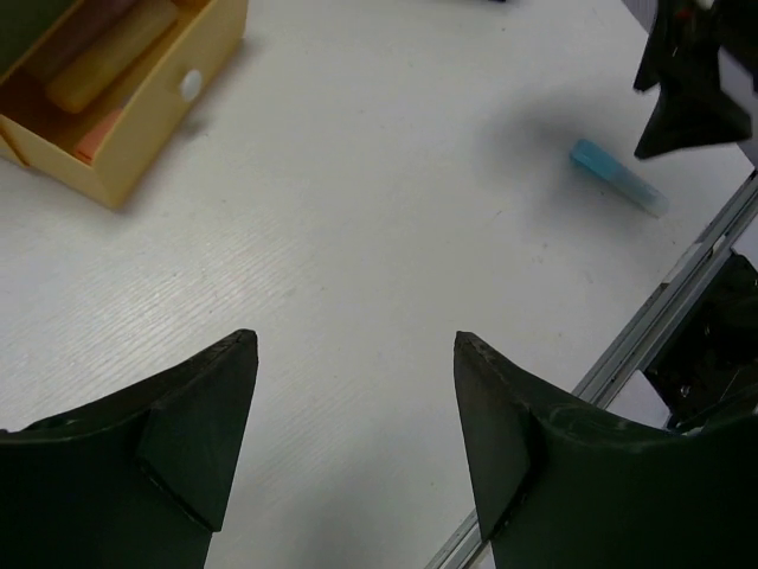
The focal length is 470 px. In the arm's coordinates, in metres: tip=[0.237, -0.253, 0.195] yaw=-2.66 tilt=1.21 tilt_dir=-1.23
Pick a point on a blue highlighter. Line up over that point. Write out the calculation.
Blue highlighter: pixel (588, 154)
Where the gripper would land: (271, 389)
Offset right in the picture ~ 0.284 m
Offset up in the picture ~ 0.230 m
Picture right, in the arm's axes = (cos(yaw), sin(yaw)) = (cos(-2.66), sin(-2.66)) = (-0.886, -0.463)
Picture up, in the arm's axes = (-sin(yaw), cos(yaw)) = (0.463, -0.886)
Move = offset right * picture right + offset up * picture up = 0.284 * (-0.886, -0.463) + 0.230 * (0.463, -0.886) = (-0.145, -0.335) m
Target = tip + move = (0.237, -0.253) + (-0.145, -0.335) = (0.092, -0.588) m
Length of the move = sqrt((-0.145)**2 + (-0.335)**2) = 0.365 m
Lined up already (within 0.02 m)? 0.365 >= 0.02, so no
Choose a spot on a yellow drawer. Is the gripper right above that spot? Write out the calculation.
Yellow drawer: pixel (185, 46)
Where the gripper would land: (271, 389)
Offset right in the picture ~ -0.077 m
Offset up in the picture ~ 0.202 m
Picture right, in the arm's axes = (cos(yaw), sin(yaw)) = (cos(-2.66), sin(-2.66)) = (-0.886, -0.463)
Picture up, in the arm's axes = (-sin(yaw), cos(yaw)) = (0.463, -0.886)
Move = offset right * picture right + offset up * picture up = -0.077 * (-0.886, -0.463) + 0.202 * (0.463, -0.886) = (0.162, -0.143) m
Target = tip + move = (0.237, -0.253) + (0.162, -0.143) = (0.399, -0.396) m
Length of the move = sqrt(0.162**2 + (-0.143)**2) = 0.216 m
Lined up (within 0.02 m)? 0.216 >= 0.02, so no
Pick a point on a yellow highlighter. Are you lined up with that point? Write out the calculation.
Yellow highlighter: pixel (85, 77)
Where the gripper would land: (271, 389)
Offset right in the picture ~ -0.141 m
Offset up in the picture ~ 0.197 m
Picture right, in the arm's axes = (cos(yaw), sin(yaw)) = (cos(-2.66), sin(-2.66)) = (-0.886, -0.463)
Picture up, in the arm's axes = (-sin(yaw), cos(yaw)) = (0.463, -0.886)
Move = offset right * picture right + offset up * picture up = -0.141 * (-0.886, -0.463) + 0.197 * (0.463, -0.886) = (0.216, -0.109) m
Target = tip + move = (0.237, -0.253) + (0.216, -0.109) = (0.453, -0.362) m
Length of the move = sqrt(0.216**2 + (-0.109)**2) = 0.242 m
Lined up (within 0.02 m)? 0.242 >= 0.02, so no
